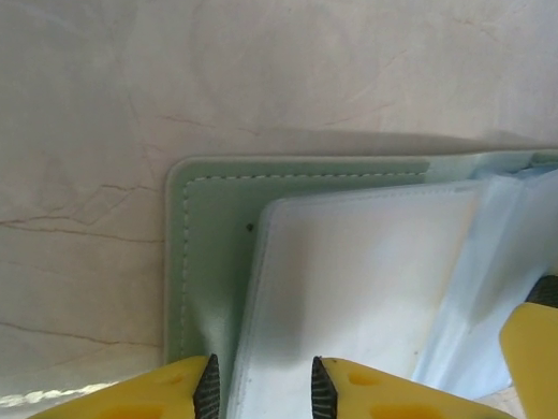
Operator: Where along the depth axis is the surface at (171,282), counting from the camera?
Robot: 0.084 m, roughly.
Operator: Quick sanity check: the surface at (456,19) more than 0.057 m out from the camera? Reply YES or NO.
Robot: YES.
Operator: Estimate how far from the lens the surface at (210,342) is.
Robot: Somewhere near 0.092 m.
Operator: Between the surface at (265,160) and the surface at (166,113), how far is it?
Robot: That's roughly 0.021 m.
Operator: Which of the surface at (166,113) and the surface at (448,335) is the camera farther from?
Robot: The farther one is the surface at (448,335).
